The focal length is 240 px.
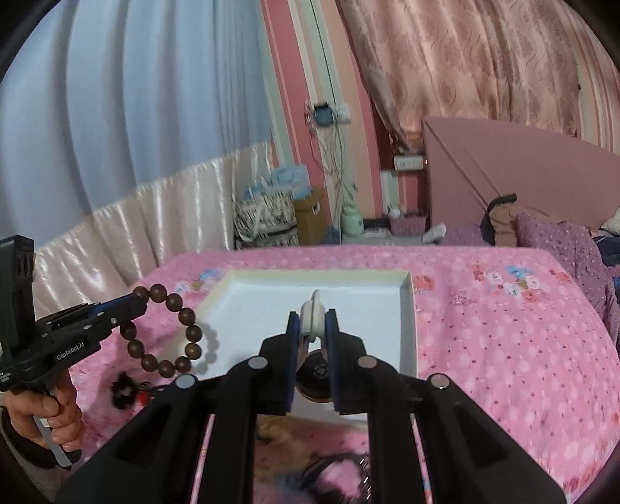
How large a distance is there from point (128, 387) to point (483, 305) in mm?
529

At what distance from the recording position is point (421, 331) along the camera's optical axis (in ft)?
0.905

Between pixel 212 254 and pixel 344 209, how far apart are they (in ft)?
2.570

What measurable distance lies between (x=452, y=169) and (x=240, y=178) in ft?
3.038

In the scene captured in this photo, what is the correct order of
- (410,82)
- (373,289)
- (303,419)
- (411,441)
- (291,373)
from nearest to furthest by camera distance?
(411,441) → (291,373) → (303,419) → (373,289) → (410,82)

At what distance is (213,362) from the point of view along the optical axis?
28.8cm

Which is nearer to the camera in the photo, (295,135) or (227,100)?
(227,100)

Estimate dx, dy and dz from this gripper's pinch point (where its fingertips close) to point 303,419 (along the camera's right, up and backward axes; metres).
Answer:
(-0.008, -0.134, -0.075)

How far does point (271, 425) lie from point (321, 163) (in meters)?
1.167

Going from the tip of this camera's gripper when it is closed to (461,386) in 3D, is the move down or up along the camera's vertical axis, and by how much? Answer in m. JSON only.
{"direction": "down", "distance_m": 0.104}

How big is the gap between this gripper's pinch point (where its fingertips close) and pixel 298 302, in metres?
0.249

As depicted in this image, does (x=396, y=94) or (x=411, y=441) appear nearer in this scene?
(x=411, y=441)

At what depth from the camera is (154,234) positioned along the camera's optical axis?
0.609 meters

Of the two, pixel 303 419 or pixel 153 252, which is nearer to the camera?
pixel 303 419

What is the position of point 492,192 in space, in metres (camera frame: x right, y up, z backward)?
(0.849, 0.288, -0.844)

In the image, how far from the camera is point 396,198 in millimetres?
1141

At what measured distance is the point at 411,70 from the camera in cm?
75.7

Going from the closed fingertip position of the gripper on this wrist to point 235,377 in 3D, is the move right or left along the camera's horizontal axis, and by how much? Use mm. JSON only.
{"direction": "left", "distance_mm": 26}

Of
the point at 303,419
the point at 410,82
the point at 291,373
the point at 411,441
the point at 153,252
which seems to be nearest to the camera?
the point at 411,441

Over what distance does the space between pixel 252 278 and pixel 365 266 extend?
20.8 cm

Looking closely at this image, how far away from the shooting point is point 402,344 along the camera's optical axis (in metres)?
0.265

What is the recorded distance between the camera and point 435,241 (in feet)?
3.133

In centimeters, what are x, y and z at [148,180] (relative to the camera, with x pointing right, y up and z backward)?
(-45.9, 21.0, -53.9)

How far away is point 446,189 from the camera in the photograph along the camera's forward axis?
0.916 m

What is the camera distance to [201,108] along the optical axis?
608mm

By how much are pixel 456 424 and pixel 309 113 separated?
123.2 centimetres

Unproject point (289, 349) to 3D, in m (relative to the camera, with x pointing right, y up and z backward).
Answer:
(-0.008, -0.037, -0.087)
